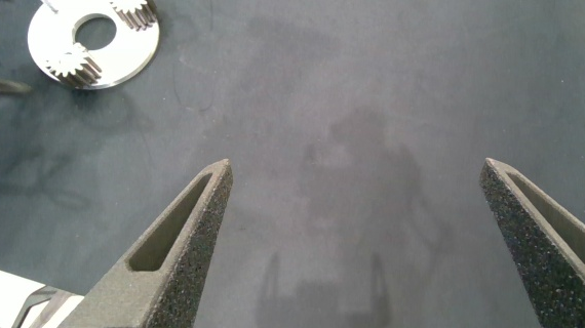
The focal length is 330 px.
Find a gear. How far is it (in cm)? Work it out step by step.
Pixel: (73, 67)
Endpoints: (63, 54), (86, 85)
Apparent size = √((86 − 63)² + (85 − 54)²) = 39 px
Actual size ≈ 4.4 cm
Depth = focal length × actual size ÷ apparent size = 330 × 4.4 ÷ 39 = 37.2 cm
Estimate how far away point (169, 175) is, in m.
0.352
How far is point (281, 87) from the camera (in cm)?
38.3
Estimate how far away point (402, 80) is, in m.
0.392
